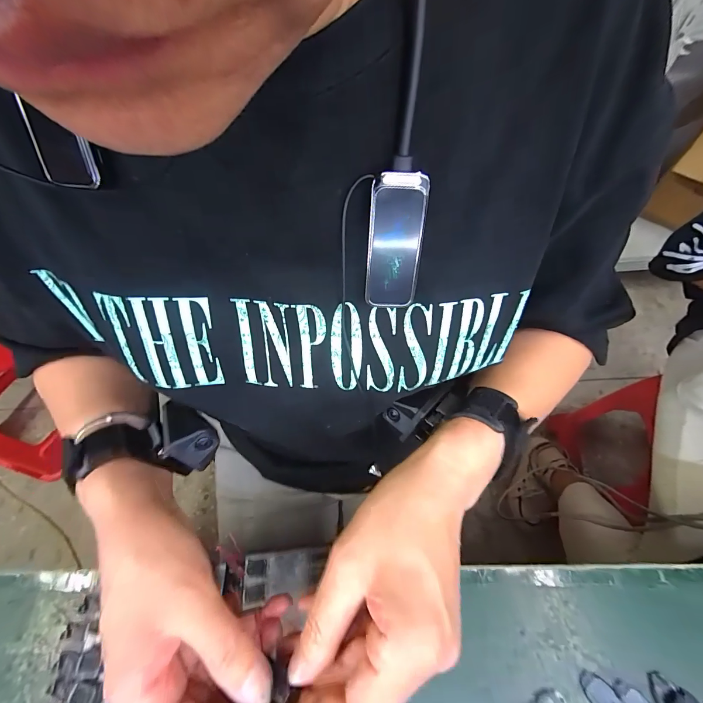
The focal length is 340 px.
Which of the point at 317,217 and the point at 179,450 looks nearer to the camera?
the point at 317,217

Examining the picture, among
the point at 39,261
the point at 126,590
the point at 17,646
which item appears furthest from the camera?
the point at 17,646

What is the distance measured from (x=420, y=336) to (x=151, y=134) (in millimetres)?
156

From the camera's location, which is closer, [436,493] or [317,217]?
[317,217]

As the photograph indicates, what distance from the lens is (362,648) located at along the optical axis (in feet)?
0.552

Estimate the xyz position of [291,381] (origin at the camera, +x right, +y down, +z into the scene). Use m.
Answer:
(-0.040, 0.020, 0.226)

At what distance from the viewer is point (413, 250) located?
17.0 cm

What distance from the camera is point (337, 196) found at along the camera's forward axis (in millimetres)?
161

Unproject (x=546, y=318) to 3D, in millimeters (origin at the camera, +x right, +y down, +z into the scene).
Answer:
(147, -25, 256)

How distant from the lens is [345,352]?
0.209 meters

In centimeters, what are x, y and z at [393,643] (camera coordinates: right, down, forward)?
(1.8, 12.3, 14.3)

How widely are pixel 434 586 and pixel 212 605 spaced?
0.116 m

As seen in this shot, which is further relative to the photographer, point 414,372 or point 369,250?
point 414,372

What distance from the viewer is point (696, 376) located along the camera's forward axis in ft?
1.654

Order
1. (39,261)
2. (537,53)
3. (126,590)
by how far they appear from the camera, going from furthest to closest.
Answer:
1. (39,261)
2. (126,590)
3. (537,53)

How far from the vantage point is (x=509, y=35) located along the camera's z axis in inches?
5.60

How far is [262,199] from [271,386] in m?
0.117

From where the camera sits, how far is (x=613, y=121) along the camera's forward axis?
0.565ft

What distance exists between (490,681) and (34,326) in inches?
16.82

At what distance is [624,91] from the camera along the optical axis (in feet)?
0.546

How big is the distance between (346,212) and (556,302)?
0.566 feet

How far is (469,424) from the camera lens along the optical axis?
0.219 metres

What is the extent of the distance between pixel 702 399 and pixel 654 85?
0.524m
